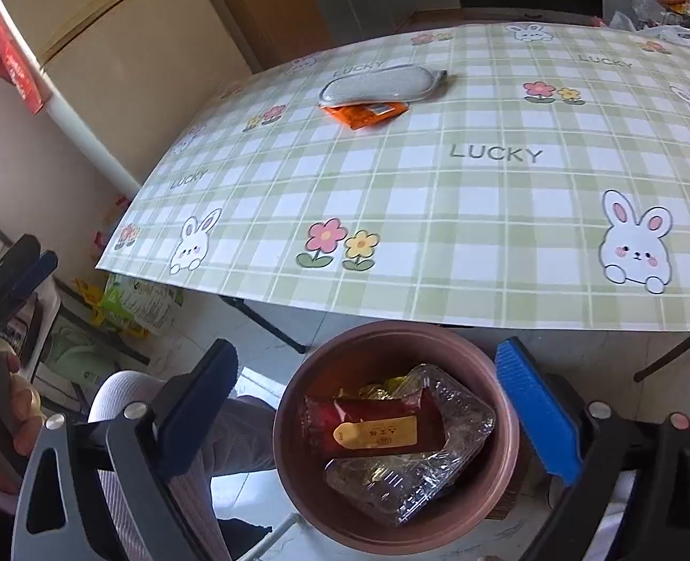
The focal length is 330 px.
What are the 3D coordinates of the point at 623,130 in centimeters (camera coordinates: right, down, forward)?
(29.8, -15.4, 22.8)

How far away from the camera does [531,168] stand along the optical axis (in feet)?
0.833

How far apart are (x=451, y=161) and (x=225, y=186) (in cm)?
30.2

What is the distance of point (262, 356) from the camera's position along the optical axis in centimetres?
86.8

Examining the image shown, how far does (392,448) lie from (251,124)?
1.710 ft

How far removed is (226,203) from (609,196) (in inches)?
16.89

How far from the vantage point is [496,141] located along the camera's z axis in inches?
11.20

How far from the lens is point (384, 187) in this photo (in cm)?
30.8

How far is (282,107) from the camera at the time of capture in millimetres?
490

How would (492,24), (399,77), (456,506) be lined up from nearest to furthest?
(456,506), (399,77), (492,24)

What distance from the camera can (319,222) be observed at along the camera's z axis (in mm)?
318

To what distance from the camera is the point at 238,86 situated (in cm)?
65.8

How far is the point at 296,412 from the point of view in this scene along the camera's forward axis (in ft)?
1.183

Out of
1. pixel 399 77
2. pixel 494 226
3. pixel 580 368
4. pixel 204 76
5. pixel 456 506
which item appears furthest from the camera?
pixel 204 76

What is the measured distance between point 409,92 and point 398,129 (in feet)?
0.199

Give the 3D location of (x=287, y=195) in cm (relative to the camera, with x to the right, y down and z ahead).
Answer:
(-6.6, -9.5, 35.8)

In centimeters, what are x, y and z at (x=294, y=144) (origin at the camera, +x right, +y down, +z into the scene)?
(-6.9, -18.0, 40.8)

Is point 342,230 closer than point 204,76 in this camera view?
Yes

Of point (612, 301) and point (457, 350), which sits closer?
point (612, 301)

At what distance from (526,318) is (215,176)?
17.65 inches

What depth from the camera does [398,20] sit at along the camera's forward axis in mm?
1440

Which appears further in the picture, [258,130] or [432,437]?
[258,130]

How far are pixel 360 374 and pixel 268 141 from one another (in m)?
0.349
